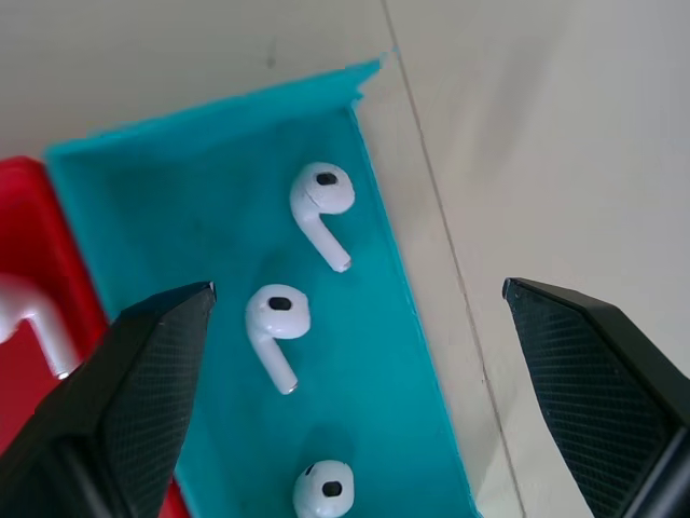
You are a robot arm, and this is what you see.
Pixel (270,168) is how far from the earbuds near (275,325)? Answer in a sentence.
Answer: Measured in 3D, the distance from the earbuds near (275,325) to pixel (270,168) is 60 millimetres.
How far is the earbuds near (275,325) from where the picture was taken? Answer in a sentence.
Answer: The earbuds near (275,325) have a depth from the camera of 148 millimetres.
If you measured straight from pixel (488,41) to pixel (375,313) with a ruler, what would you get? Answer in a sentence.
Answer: The distance from pixel (488,41) to pixel (375,313) is 126 millimetres.
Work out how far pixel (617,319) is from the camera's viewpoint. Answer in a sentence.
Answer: The picture puts pixel (617,319) at a depth of 71 millimetres.
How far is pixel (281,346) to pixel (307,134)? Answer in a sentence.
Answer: From pixel (281,346) to pixel (307,134) it is 84 millimetres.
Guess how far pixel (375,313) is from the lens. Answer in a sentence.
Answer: Seen from the camera, pixel (375,313) lies at a depth of 178 millimetres.
